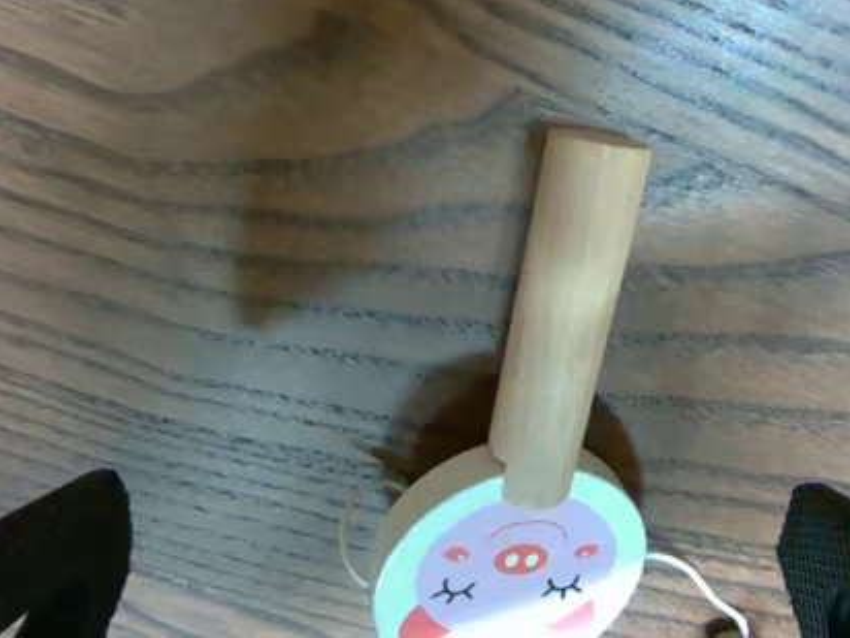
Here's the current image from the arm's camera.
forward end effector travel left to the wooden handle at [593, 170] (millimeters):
23
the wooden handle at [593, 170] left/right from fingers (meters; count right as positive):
0.02
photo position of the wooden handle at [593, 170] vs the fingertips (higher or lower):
higher
